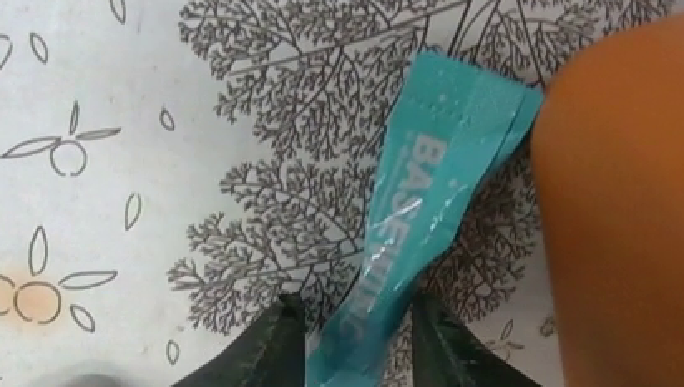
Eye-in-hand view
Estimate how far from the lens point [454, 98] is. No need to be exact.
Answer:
About 13 cm.
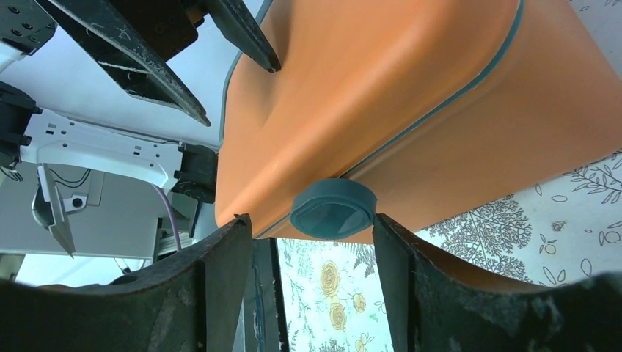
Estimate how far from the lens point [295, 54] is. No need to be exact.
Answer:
About 15 cm.
